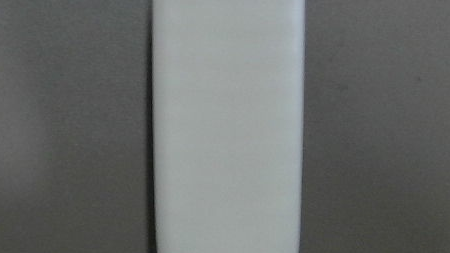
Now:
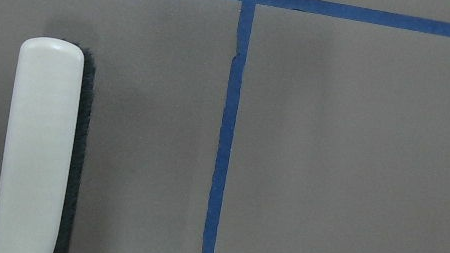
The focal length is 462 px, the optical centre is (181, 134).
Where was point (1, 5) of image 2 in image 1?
out of view
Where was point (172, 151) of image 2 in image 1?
[408, 40]
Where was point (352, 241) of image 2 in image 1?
out of view
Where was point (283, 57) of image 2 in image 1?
out of view
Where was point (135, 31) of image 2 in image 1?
out of view
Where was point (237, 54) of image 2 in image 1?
out of view
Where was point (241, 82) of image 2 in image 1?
out of view
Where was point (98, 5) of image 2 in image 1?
out of view
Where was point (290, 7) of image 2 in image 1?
out of view
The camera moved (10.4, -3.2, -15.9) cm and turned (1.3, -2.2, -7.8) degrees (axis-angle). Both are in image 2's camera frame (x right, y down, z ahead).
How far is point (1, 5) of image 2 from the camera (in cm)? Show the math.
In image 1: out of view, so can't triangulate
Estimated depth: about 32.8 cm
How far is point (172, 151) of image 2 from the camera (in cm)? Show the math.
In image 1: (408, 40)
Lens distortion: small
Without the rotation = (408, 40) rotated by (-1.3, 2.2, 7.8) degrees = (440, 82)
Shift in x = 440 - 172 = 268 px
Pixels from centre = 440 - 181 = 259 px
Depth = (focal length * move right - pixels from centre * move ahead) / shift = (462 * 10.4 - 259 * (-15.9)) / 268 = (4804.8 - (-4118.1)) / 268 = 8922.9 / 268 = 33.3 cm
